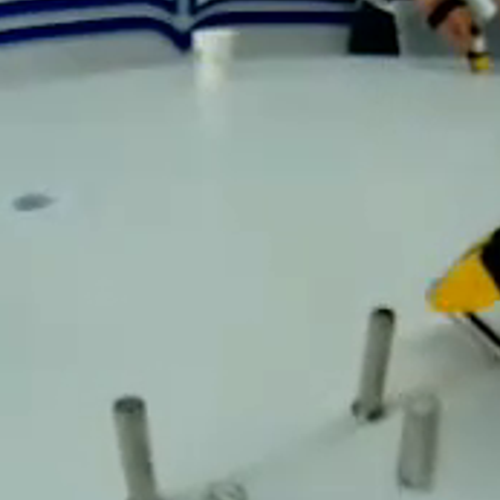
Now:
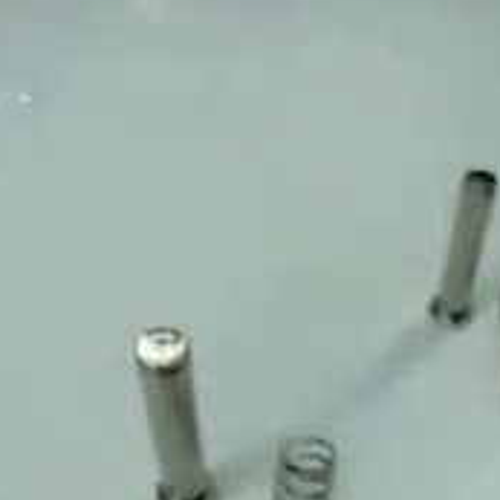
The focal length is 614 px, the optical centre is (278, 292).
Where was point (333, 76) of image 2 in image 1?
[339, 206]
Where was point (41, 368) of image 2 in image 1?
[66, 418]
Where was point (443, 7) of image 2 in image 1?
[464, 135]
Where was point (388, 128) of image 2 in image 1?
[370, 257]
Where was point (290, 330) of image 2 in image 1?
[244, 413]
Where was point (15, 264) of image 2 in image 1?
[58, 342]
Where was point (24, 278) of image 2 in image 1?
[63, 354]
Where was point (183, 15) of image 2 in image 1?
[227, 134]
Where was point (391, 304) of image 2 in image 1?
[324, 402]
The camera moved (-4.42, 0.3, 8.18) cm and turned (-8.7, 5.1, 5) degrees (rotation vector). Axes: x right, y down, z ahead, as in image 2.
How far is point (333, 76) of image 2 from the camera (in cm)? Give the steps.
Same point in image 1: (339, 206)
Lens distortion: too large to triangulate
Estimated depth ≈ 42.9 cm
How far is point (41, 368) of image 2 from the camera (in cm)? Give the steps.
Same point in image 1: (66, 418)
Lens distortion: too large to triangulate
Estimated depth ≈ 19.7 cm
